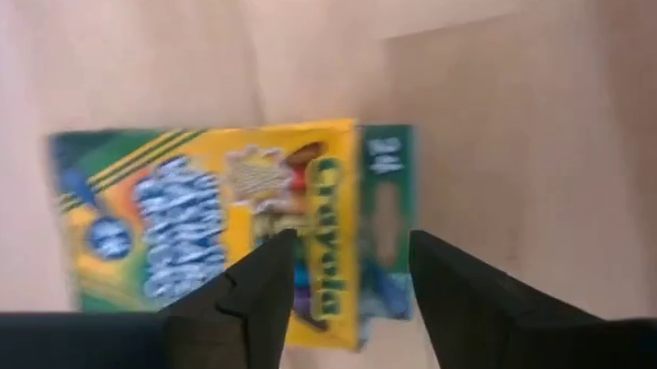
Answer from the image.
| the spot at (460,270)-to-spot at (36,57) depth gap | 0.055 m |
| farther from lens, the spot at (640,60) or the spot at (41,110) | The spot at (41,110) |
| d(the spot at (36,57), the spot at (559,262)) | 0.208 m |
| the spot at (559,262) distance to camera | 0.125 m |
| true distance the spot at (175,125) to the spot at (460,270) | 0.109 m |
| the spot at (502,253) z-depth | 0.126 m |
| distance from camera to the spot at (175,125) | 0.131 m |
